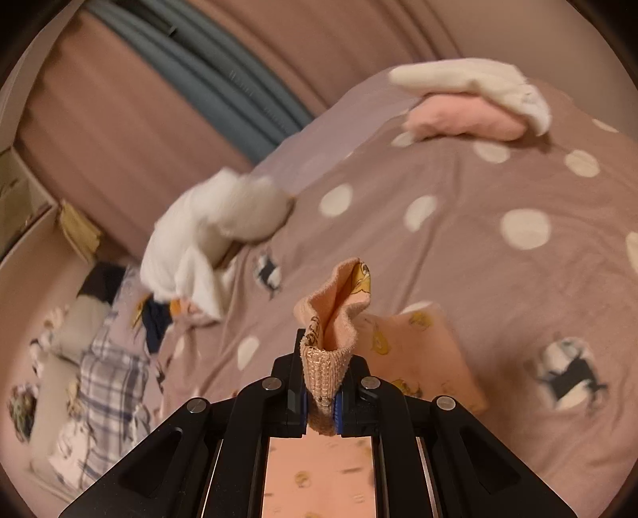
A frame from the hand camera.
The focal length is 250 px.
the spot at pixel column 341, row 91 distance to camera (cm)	90.8
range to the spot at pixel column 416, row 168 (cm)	37.0
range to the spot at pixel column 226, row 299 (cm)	51.9
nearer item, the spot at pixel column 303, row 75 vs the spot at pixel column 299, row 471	spot at pixel column 299, row 471
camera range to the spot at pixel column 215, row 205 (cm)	42.3
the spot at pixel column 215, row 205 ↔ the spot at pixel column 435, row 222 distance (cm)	38.1
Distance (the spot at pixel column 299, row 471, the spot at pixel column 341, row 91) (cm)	130.0
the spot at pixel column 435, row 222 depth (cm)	32.5
